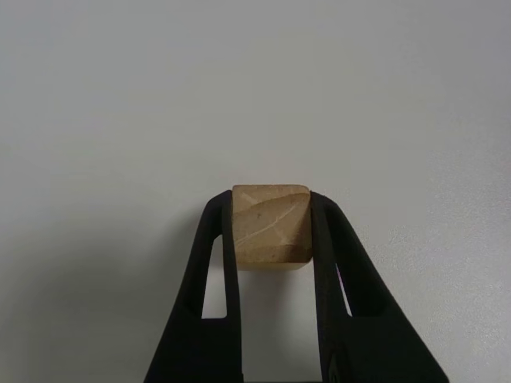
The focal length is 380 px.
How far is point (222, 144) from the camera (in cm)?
16.1
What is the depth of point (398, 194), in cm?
14.6
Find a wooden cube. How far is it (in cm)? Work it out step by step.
Pixel: (271, 226)
Edge pixels: (271, 184), (273, 268)
Apparent span = √((273 - 271)² + (268 - 184)²) = 84 px
Actual span ≈ 2.6 cm
Depth = focal length × actual span / apparent span = 380 × 2.6 / 84 = 11.8 cm
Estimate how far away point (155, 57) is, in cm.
17.6
